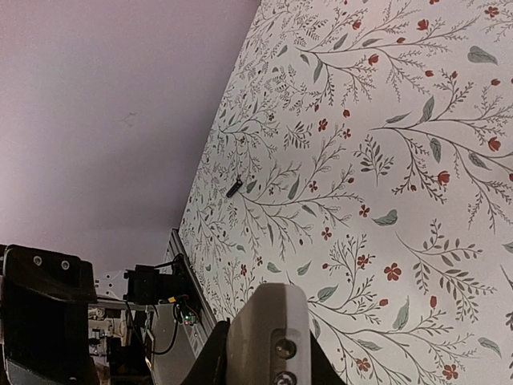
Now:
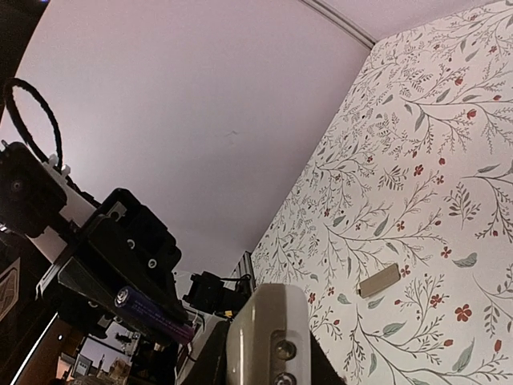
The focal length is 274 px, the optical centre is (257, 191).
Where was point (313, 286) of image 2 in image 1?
[242, 258]
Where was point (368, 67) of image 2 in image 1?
[259, 18]
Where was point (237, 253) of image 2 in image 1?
[165, 233]
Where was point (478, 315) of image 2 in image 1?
[408, 273]
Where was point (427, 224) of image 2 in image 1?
[340, 183]
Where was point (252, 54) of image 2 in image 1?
[135, 28]
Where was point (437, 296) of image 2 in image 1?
[363, 257]
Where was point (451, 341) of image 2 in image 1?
[386, 300]
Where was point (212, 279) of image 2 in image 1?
[146, 271]
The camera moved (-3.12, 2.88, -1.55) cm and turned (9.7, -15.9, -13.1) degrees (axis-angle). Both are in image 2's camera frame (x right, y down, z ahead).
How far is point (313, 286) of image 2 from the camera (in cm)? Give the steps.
Same point in image 1: (242, 258)
Lens distortion: too large to triangulate
Depth ≈ 41.8 cm
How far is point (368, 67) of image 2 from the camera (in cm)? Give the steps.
Same point in image 1: (259, 18)
Lens distortion: too large to triangulate
Depth ≈ 61.2 cm
